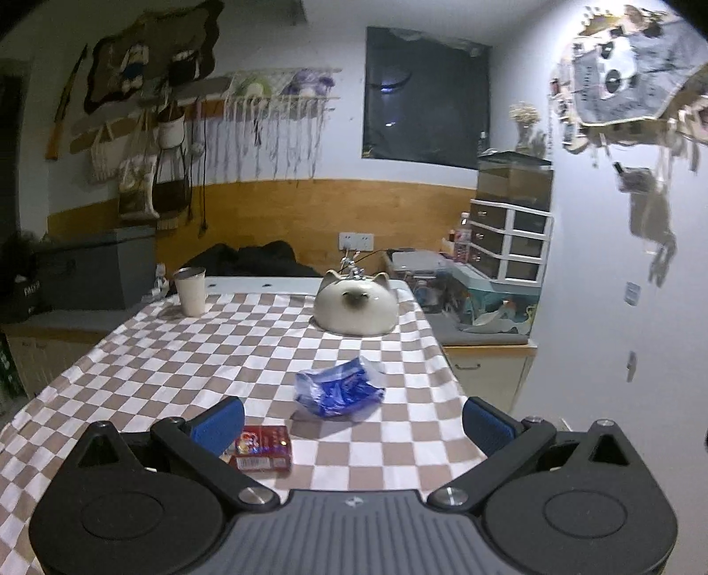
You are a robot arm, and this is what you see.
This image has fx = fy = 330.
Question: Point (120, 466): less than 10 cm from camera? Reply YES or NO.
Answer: YES

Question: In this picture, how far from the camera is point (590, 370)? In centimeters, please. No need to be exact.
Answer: 83 cm

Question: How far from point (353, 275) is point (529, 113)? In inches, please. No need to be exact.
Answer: 39 in

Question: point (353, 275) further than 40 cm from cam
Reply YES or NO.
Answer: YES

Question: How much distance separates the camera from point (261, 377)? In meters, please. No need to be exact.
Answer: 0.50 m

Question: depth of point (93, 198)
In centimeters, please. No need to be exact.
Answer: 142 cm

